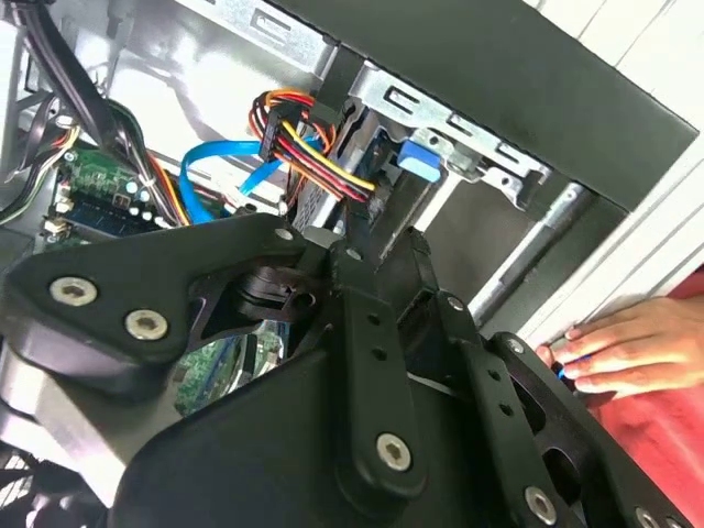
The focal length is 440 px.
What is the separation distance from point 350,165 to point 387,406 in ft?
0.417

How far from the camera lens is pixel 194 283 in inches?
3.28

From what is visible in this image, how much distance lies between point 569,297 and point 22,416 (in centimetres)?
45.5

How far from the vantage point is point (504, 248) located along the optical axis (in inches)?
8.75

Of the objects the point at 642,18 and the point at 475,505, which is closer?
the point at 475,505

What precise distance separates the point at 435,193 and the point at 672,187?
31.0 centimetres

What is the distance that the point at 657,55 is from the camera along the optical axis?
31.1 centimetres

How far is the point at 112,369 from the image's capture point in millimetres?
64

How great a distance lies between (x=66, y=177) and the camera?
0.304m

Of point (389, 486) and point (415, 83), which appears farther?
point (415, 83)

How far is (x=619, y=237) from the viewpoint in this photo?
15.66 inches

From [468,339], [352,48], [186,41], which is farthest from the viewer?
[186,41]

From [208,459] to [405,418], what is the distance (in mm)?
31

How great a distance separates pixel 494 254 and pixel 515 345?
115mm

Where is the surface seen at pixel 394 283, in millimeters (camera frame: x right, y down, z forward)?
(15, 8, 145)

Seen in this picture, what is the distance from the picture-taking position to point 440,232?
0.982 feet

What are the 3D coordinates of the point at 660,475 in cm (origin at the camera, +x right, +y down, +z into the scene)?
(44.1, 30.7, 61.3)

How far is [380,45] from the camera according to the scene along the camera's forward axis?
5.27 inches

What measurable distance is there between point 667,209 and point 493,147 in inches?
12.71

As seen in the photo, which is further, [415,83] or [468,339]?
[415,83]

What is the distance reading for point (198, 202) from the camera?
165 millimetres

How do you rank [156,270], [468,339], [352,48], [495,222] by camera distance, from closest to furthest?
[156,270], [468,339], [352,48], [495,222]

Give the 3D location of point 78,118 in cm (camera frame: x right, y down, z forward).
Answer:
(-11.9, -6.2, 18.8)
